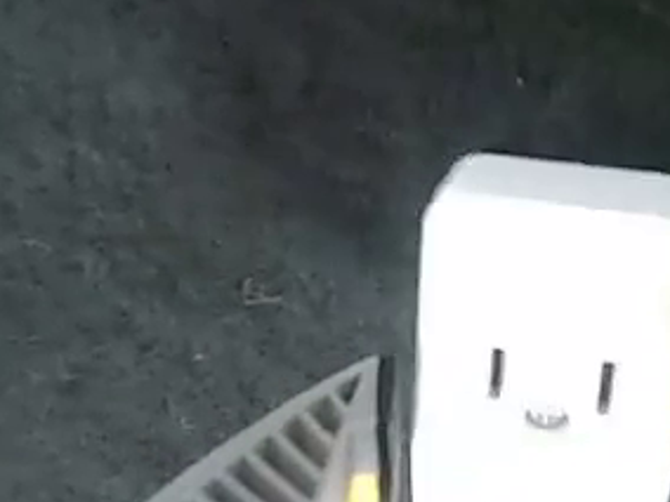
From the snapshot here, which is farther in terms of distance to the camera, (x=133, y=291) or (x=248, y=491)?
(x=133, y=291)

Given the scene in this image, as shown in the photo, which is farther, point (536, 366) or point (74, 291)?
point (74, 291)

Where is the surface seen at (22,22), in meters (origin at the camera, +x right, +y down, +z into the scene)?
(-0.041, -0.030, 0.147)

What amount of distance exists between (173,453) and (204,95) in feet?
0.178

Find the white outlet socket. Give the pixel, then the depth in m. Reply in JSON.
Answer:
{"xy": [562, 302], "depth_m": 0.107}

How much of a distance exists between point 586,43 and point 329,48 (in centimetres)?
3.2

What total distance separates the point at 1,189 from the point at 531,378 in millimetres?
83

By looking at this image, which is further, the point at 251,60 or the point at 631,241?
the point at 251,60

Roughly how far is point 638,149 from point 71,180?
7.7cm

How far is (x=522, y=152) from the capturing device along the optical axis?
135mm

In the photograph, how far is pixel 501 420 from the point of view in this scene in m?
0.114

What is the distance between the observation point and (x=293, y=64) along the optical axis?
139 mm

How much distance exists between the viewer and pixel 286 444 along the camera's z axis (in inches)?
4.36

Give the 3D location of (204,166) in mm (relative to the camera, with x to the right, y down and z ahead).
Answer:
(-17, -11, 146)

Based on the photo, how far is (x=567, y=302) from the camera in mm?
107

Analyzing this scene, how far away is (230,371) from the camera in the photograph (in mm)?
155

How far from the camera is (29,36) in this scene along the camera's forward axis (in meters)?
0.147

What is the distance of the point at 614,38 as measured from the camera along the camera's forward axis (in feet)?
0.417
